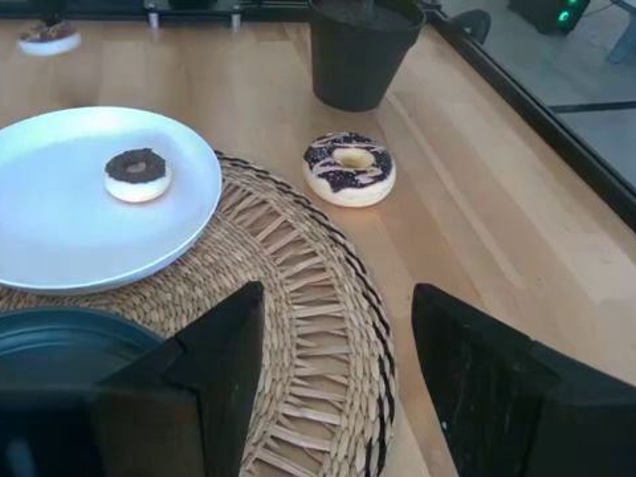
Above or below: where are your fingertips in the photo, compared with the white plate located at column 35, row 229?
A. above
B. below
B
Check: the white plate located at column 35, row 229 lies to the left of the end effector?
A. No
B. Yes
B
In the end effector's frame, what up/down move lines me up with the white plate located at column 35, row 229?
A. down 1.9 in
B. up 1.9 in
A
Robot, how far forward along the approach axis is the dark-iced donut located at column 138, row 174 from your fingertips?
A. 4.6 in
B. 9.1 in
B
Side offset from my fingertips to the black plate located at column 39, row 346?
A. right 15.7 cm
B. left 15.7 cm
B
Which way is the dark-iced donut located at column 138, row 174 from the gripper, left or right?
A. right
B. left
B
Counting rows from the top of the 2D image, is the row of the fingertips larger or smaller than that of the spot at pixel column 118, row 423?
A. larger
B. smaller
B
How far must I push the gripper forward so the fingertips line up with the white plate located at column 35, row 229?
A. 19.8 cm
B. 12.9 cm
A
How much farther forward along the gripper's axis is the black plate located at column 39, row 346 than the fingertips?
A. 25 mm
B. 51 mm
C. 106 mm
C
